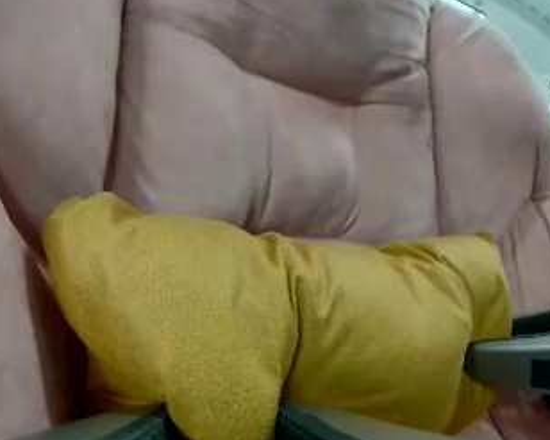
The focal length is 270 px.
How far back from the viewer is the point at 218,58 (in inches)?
8.01

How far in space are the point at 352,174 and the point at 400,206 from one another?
0.06 m

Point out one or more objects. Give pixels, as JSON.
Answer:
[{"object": "pillow", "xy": [200, 310]}]

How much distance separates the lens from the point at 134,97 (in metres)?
0.17

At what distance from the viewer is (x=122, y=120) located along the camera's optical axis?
16.4cm

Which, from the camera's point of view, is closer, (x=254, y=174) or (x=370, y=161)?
(x=254, y=174)

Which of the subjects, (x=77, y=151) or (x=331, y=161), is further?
(x=331, y=161)

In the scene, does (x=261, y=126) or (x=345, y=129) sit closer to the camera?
(x=261, y=126)

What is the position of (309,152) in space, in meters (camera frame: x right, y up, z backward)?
(0.031, 0.059, -0.244)

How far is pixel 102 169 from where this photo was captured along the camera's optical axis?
0.15m

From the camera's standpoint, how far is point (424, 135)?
1.007 feet

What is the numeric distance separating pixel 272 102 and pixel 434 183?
0.667 feet

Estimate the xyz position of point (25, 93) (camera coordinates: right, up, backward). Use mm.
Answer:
(-108, 64, -89)

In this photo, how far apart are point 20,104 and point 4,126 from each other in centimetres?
1.2

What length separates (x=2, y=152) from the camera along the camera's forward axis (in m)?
0.09

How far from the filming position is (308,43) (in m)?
0.23

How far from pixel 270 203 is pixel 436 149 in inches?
8.99

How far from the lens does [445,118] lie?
12.32 inches
